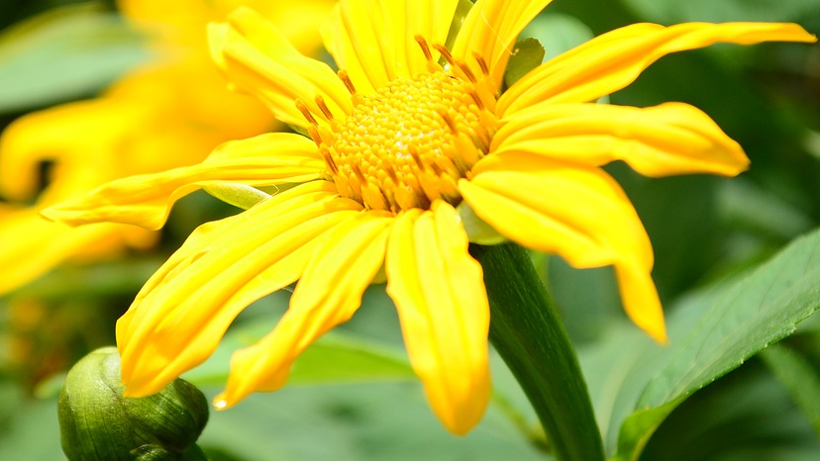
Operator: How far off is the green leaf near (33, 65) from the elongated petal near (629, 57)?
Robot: 217 mm.
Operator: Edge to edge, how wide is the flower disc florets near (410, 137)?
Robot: 27 mm.
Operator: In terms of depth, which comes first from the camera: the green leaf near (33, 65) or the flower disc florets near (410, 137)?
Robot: The flower disc florets.
